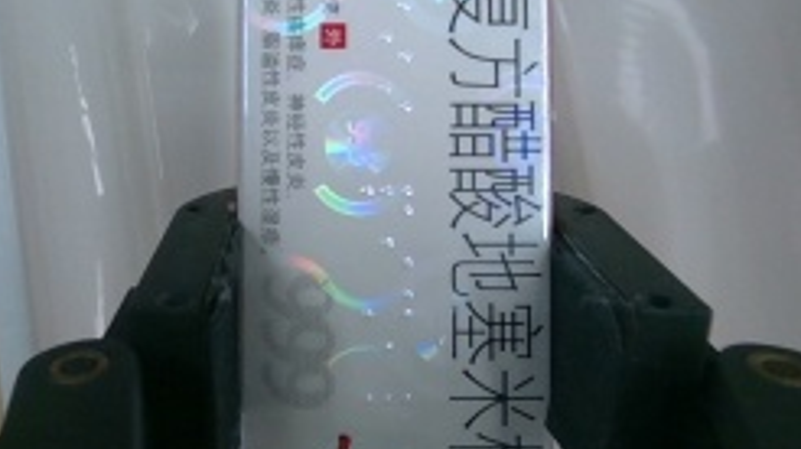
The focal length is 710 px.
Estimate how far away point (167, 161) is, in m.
0.263
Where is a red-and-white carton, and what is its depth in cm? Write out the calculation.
Location: (392, 141)
Opposite edges: (239, 204), (548, 204)
Span in the image = 548 - 239 = 309 px
Real span ≈ 3.9 cm
Distance from the camera = focal length × real span / span in the image = 710 × 3.9 / 309 = 9.0 cm
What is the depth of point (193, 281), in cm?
7.7
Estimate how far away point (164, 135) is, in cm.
26.4
